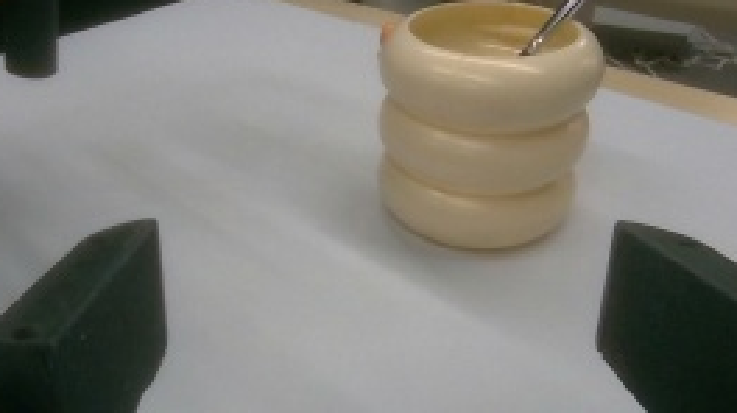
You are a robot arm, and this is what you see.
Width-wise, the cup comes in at 9.5 centimetres.
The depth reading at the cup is 25.6 centimetres.
